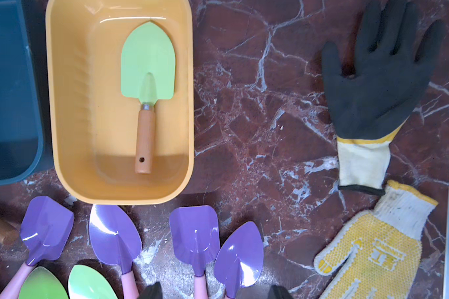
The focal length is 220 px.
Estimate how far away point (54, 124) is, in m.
0.256
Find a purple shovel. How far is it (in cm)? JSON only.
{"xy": [241, 255], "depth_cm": 32.7}
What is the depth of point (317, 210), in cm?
33.1
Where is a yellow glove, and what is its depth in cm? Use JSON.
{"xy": [377, 241], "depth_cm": 32.5}
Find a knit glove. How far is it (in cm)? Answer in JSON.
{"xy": [372, 101], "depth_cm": 29.3}
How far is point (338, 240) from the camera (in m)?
0.325
